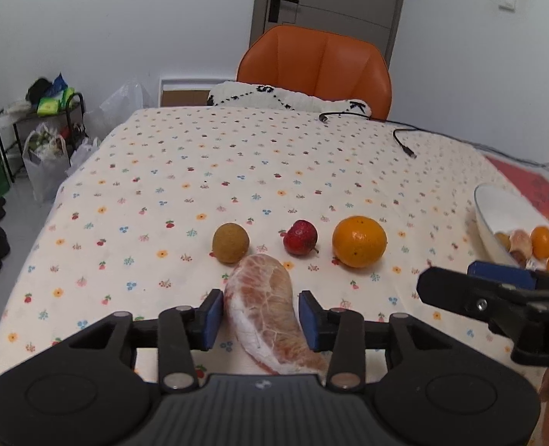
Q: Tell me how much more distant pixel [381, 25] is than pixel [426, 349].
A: 50.7 inches
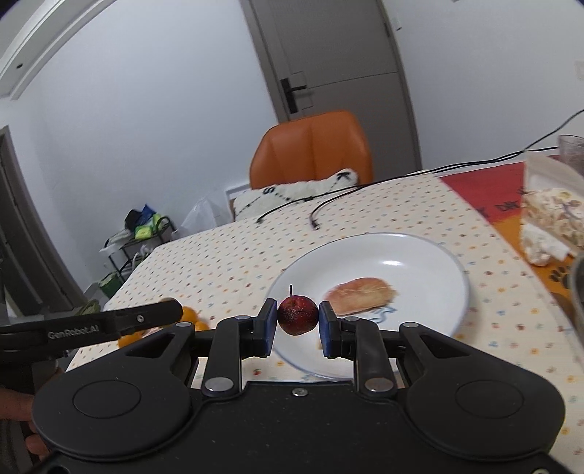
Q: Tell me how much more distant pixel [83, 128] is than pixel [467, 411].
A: 59.2 inches
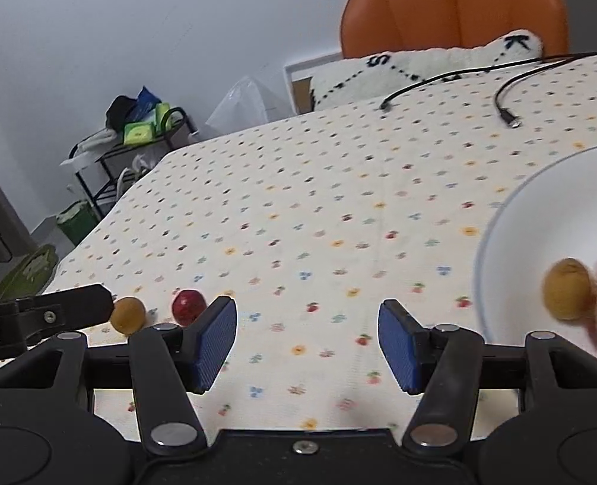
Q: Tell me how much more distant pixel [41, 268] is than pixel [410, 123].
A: 72.6 inches
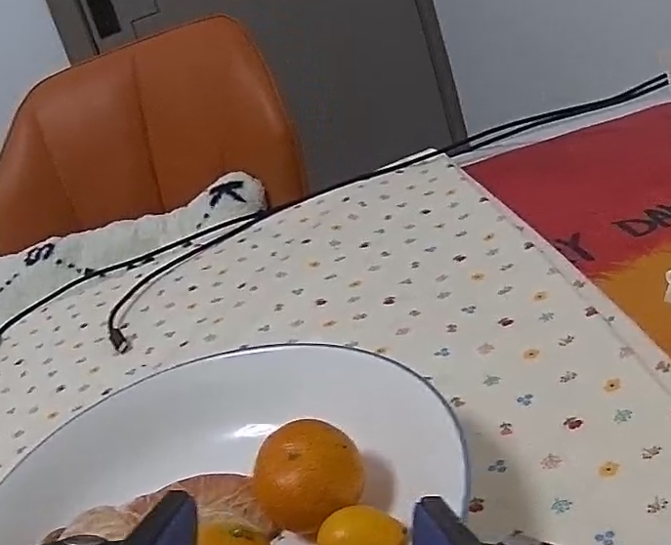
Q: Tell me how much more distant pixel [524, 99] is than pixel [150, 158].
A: 19.7 inches
